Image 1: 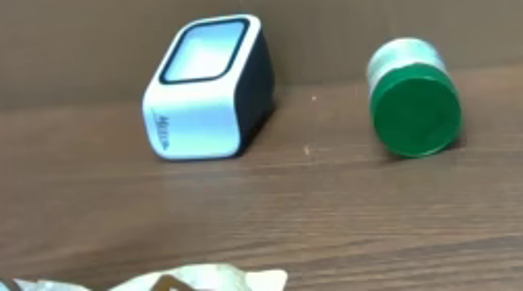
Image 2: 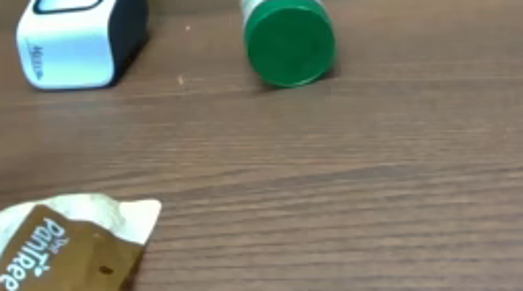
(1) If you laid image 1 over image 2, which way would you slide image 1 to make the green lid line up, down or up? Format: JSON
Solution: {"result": "up"}
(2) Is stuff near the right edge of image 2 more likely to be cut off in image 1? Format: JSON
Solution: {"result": "yes"}
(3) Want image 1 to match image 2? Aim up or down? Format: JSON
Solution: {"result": "down"}
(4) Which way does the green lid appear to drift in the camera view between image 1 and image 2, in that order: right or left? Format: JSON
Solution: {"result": "left"}
